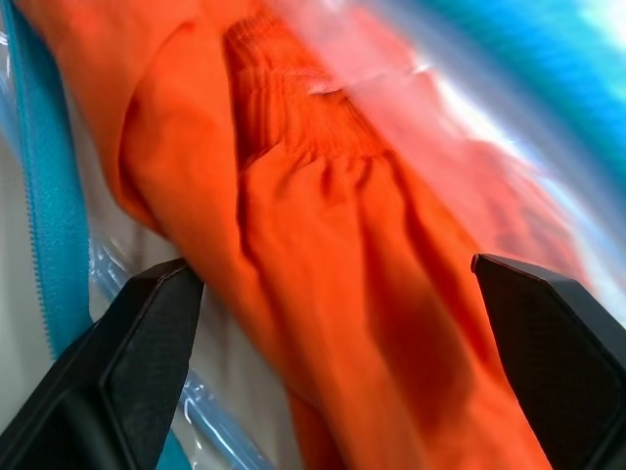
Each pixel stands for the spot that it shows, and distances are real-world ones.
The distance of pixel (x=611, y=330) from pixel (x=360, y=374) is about 4.6 centimeters.
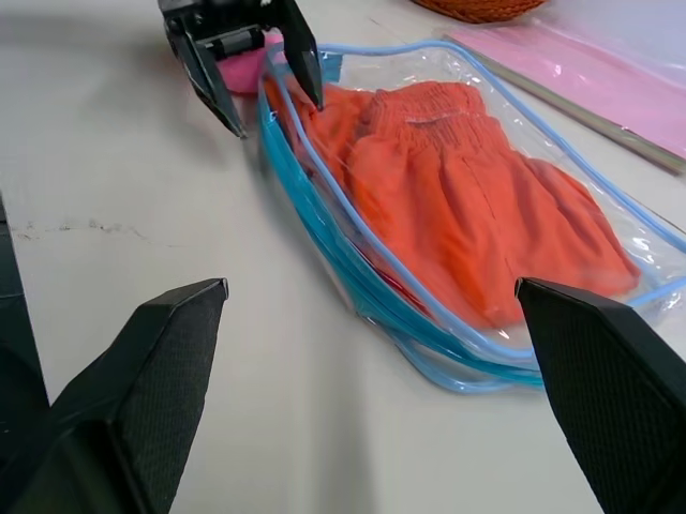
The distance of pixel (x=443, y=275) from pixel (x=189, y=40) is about 19.4 centimeters.
